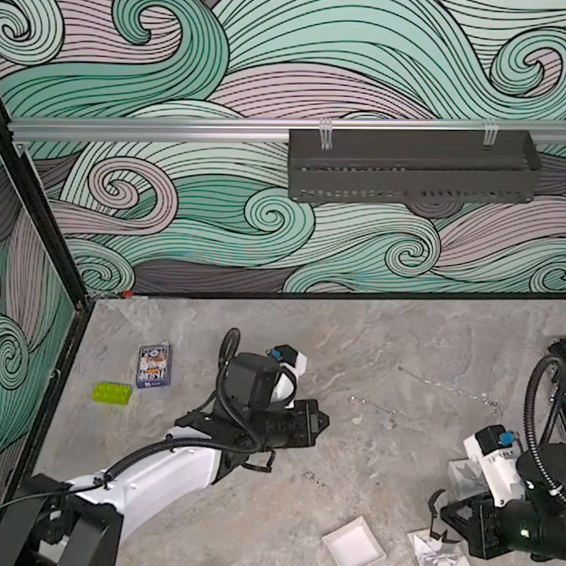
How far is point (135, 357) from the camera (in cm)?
112.5
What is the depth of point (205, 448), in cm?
61.9
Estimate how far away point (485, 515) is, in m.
0.651
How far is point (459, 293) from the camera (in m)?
1.270
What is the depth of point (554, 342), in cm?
108.5
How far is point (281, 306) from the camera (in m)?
1.224
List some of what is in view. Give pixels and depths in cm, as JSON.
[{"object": "blue playing card box", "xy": [154, 359], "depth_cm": 110.5}, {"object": "green toy building brick", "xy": [102, 393], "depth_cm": 105.4}]
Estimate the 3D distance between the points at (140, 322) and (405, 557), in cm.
70.5
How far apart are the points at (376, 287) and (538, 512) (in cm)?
75.1
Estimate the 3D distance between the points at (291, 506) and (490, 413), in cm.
39.7
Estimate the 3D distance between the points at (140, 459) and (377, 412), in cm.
55.9
